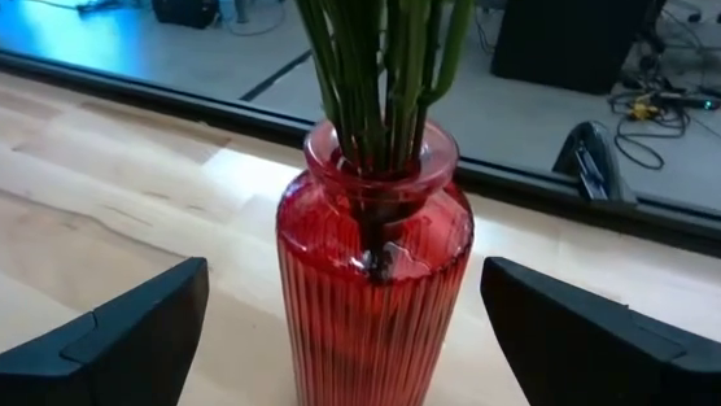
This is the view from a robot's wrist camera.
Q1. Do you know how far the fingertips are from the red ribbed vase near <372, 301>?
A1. 1.3 cm

